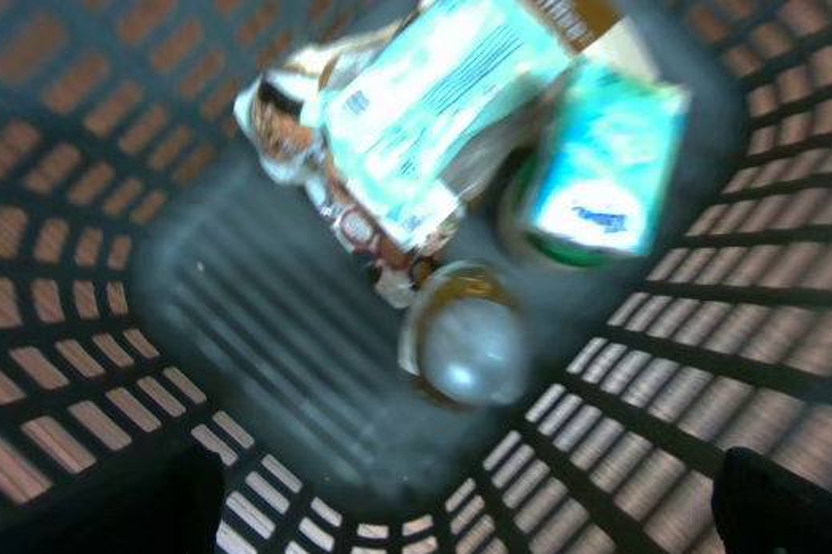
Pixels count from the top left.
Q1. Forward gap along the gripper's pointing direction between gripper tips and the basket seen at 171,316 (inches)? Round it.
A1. 7 in more.

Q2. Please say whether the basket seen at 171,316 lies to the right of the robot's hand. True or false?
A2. False.

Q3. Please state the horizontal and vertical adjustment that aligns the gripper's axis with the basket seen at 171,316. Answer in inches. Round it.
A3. Move 7 in left and 3 in down.

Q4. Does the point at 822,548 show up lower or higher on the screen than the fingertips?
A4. In the picture, the point at 822,548 appears lower than the fingertips.

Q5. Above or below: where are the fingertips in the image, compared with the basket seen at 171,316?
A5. In the image, the fingertips are below the basket seen at 171,316.

